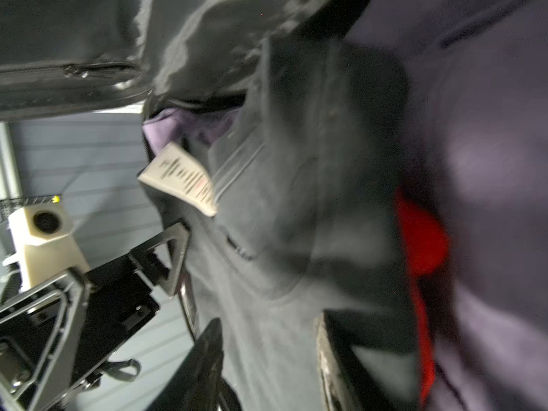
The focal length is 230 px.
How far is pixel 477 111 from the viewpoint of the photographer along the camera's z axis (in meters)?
0.052

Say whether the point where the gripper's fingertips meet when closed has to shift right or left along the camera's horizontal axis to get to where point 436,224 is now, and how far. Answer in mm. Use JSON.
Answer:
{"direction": "right", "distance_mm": 50}

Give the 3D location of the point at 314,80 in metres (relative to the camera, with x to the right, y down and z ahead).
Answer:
(0.012, -0.034, 0.067)

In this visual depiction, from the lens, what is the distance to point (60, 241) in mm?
212

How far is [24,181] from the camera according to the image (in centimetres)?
53.9

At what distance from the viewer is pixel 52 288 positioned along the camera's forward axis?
0.451 ft

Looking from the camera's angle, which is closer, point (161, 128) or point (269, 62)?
point (269, 62)

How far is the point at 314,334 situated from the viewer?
0.317 feet

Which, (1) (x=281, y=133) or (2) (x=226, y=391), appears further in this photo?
(2) (x=226, y=391)

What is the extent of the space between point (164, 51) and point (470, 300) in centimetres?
20.8

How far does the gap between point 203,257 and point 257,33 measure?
17.2 centimetres

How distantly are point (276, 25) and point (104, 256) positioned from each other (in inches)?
28.18

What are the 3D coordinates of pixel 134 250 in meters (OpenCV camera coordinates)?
(-0.148, 0.045, 0.244)

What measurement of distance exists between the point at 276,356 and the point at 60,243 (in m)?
0.221

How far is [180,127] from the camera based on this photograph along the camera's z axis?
235 mm

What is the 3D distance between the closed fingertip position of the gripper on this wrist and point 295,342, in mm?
23

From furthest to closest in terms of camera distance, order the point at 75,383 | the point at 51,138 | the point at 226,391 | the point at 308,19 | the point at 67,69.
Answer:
1. the point at 51,138
2. the point at 226,391
3. the point at 67,69
4. the point at 75,383
5. the point at 308,19

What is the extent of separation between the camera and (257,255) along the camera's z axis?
106 mm

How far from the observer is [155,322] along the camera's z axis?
2.275 ft

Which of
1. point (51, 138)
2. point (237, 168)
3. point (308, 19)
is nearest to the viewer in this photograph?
point (237, 168)

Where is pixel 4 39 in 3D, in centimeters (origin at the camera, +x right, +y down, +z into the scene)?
(-17.5, -10.2, 14.5)

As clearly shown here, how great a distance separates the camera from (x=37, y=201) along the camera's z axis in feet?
1.765

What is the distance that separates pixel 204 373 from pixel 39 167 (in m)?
0.747

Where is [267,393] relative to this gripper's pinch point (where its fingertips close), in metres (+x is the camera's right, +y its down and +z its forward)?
(-0.002, 0.066, 0.056)

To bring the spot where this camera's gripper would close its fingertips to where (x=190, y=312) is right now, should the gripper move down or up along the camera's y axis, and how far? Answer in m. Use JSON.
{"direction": "down", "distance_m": 0.079}

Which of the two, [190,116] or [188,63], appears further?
[190,116]

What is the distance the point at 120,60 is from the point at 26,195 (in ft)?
1.875
